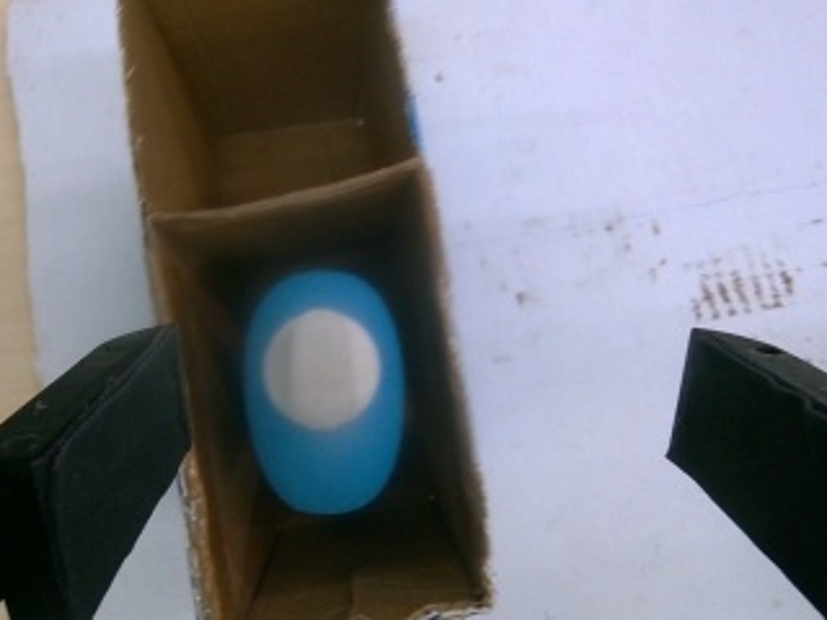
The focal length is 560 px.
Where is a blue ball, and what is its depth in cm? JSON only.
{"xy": [324, 388], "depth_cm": 21.8}
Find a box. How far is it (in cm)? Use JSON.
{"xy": [282, 174], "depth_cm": 36.7}
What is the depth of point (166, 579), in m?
0.34
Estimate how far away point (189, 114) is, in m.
0.30
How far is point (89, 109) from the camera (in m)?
0.37
